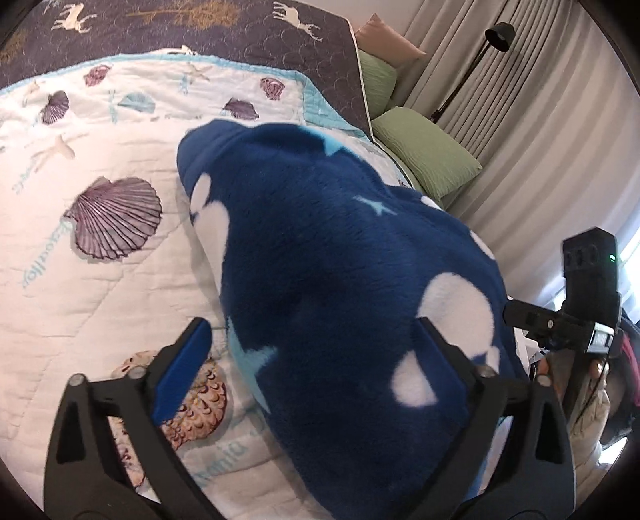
Point (173, 194) is how far from point (303, 258) in m? No need to be exact. Answer in a sentence.
=> A straight line from point (303, 258) to point (173, 194) would be 0.18 m long.
Checking: how far is point (487, 109) from my camera right now in m? No need to be exact. Answer in a sentence.
=> Relative to the camera, point (487, 109) sits at a depth of 0.79 m.
Tell me the distance from the camera to point (173, 194). Measure in m. No need to be exact. Tell me briefly.
=> From the lens, point (173, 194) is about 0.22 m away.
If you measured from the camera, would point (218, 411) or point (491, 184) be closer? Answer in a sentence.
=> Between point (218, 411) and point (491, 184), the lens is nearest to point (218, 411).
How far away from the viewer does point (429, 293) sit in m? No need to be exact. Tell me briefly.
=> Point (429, 293) lies at roughly 0.11 m from the camera.
Tell me the distance from the viewpoint to point (206, 239). Measure in m. No need to be exact. Answer in a sentence.
=> The estimated depth of point (206, 239) from the camera is 0.15 m.
I'm wondering how far point (429, 293) is from point (218, 411). Measure in m. No need to be exact. Answer in a sentence.
=> In the real scene, point (218, 411) and point (429, 293) are separated by 0.14 m, point to point.
